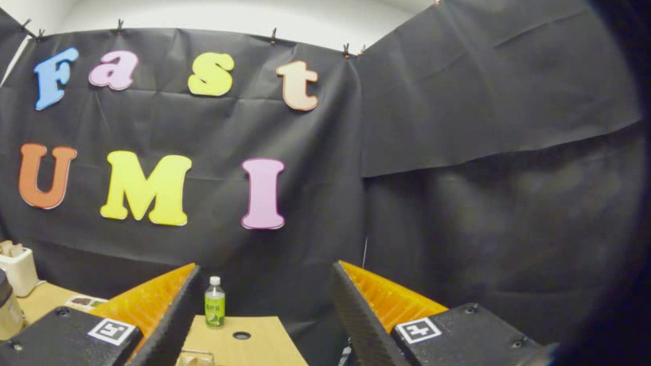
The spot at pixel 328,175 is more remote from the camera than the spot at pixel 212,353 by 0.60 m.
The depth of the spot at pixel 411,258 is 0.86 m.
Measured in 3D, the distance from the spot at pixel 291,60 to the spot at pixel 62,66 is 1.16 m.
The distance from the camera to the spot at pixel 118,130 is 0.75 m.
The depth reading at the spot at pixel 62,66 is 0.57 m.
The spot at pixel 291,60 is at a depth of 1.12 m.
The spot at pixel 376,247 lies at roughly 1.02 m from the camera.
